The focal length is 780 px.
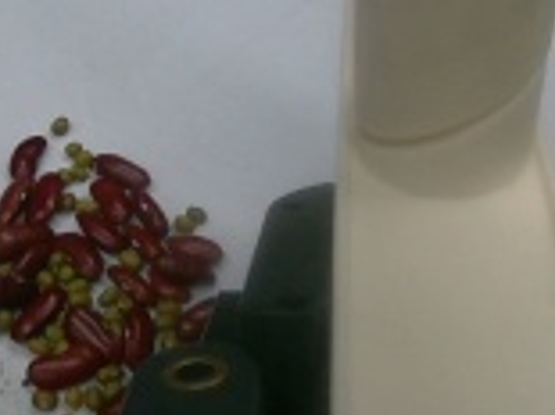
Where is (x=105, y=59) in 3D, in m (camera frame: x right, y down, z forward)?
(-0.051, -0.045, 0.245)

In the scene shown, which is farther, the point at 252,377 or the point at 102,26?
the point at 102,26

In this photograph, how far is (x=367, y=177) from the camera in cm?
9.7

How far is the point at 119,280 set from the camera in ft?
0.619

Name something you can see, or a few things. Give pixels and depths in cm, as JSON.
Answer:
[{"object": "beans", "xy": [87, 284], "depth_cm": 18.8}, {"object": "cream brush handle", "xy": [470, 245], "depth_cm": 8.9}]

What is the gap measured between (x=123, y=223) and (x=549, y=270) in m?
0.134

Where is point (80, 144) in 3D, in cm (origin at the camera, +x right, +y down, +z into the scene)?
(-5.2, -1.7, 21.8)

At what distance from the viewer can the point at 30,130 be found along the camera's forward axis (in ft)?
0.725

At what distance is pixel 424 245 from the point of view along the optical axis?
90 millimetres

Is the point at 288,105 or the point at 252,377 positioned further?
the point at 288,105

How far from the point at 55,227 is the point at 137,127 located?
0.042m

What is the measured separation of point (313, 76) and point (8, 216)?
10.4cm

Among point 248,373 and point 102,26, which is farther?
point 102,26

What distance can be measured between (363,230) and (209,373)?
0.090 feet

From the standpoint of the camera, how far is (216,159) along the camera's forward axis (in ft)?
0.730

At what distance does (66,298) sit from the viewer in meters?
0.185

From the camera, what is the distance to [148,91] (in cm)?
23.8

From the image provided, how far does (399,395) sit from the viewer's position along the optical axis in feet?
0.256
